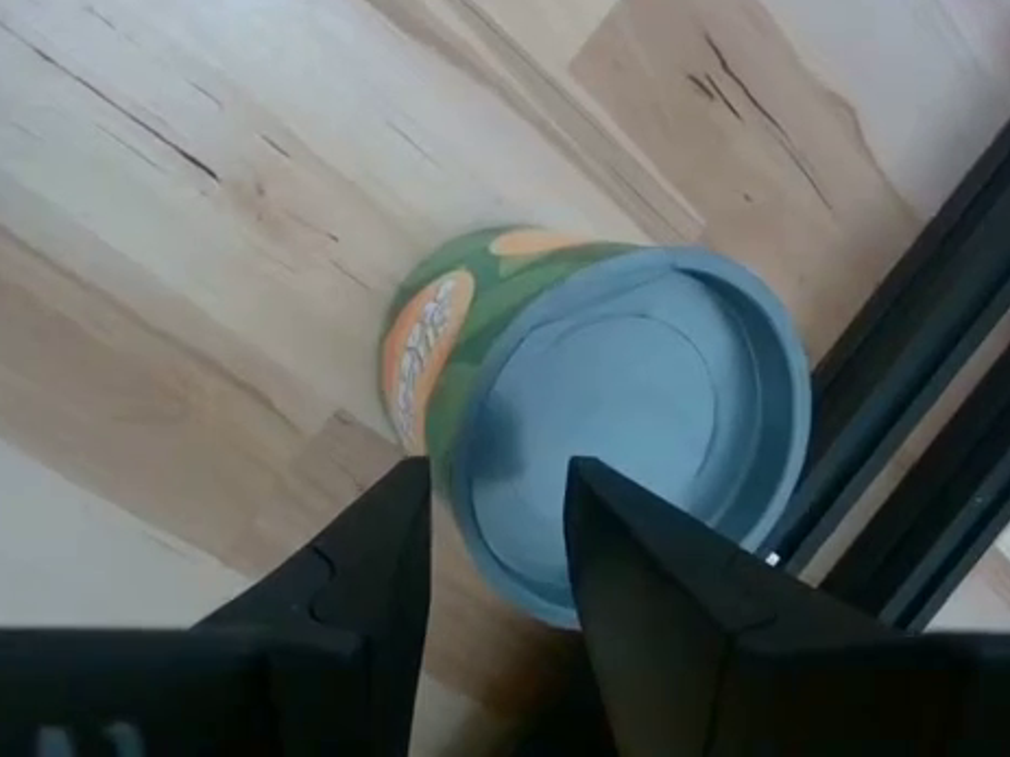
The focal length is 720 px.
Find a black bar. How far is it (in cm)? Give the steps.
Location: (971, 299)
Edge pixels: (913, 244), (1001, 315)
Apparent span = √((1001 − 913)² + (315 − 244)²) = 113 px
Physical span ≈ 3.1 cm
Distance = focal length × physical span ÷ apparent span = 720 × 3.1 ÷ 113 = 19.8 cm
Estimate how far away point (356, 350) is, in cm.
15.7
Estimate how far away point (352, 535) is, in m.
0.078
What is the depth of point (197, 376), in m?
0.146
